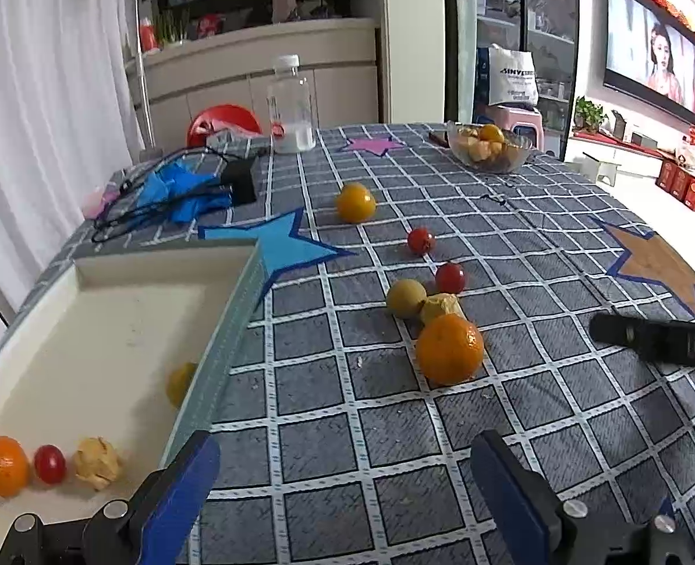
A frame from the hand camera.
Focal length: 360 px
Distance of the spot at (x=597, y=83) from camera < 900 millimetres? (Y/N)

N.

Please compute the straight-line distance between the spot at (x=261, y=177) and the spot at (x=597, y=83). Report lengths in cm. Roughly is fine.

I'd say 286 centimetres.

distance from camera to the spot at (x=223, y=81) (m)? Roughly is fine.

1.34 metres.

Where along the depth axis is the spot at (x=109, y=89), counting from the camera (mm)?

The depth is 1085 millimetres.

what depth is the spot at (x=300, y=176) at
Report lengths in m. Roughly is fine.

Approximately 0.45 metres.

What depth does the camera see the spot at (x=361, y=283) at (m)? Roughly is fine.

Maybe 0.26 metres.

